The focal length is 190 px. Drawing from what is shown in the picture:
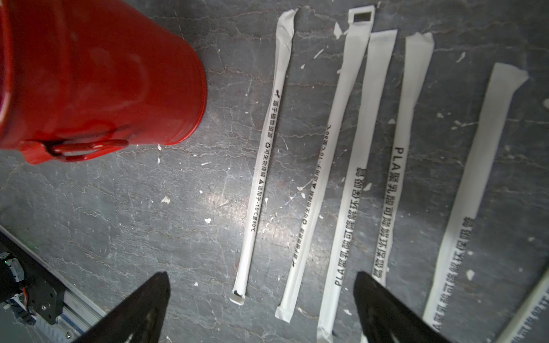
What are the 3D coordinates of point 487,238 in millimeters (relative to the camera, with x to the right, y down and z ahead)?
(146, 41, 126)

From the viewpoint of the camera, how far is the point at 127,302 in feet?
0.238

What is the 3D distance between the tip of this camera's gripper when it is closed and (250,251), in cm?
8.2

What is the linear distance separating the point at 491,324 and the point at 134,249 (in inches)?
12.74

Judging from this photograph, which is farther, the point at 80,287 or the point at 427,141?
the point at 80,287

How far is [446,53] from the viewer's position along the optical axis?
118 mm

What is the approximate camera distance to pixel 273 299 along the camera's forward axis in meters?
0.180

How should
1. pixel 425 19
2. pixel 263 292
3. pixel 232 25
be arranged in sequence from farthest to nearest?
pixel 263 292 > pixel 232 25 > pixel 425 19

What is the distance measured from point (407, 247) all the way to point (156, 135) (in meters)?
0.202

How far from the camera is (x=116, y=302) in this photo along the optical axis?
0.251 meters

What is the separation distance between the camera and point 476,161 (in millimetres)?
119

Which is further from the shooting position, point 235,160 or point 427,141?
point 235,160

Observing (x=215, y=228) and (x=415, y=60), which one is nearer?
(x=415, y=60)

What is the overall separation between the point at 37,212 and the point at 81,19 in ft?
1.097

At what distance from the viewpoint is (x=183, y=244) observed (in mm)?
203

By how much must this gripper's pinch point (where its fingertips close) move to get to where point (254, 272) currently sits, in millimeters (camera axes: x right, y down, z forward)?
(-10, 38, 86)

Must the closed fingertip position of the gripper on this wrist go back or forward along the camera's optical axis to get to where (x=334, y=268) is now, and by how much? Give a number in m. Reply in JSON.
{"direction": "forward", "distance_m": 0.059}

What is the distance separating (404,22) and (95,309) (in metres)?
0.447

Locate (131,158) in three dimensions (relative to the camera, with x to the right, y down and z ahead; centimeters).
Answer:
(-14.3, -1.3, 20.6)

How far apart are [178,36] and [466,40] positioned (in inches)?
8.16

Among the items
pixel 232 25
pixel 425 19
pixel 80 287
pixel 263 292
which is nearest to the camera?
pixel 425 19

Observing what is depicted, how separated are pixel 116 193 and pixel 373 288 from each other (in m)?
0.258

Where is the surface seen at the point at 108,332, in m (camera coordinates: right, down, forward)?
(-0.049, 0.047, 0.061)

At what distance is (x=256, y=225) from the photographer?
0.169 metres

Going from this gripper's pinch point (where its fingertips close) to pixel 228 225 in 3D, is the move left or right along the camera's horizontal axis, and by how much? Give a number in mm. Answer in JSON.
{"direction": "left", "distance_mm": 35}

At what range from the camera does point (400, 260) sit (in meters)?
0.143

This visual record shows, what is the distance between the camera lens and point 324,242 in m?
0.158
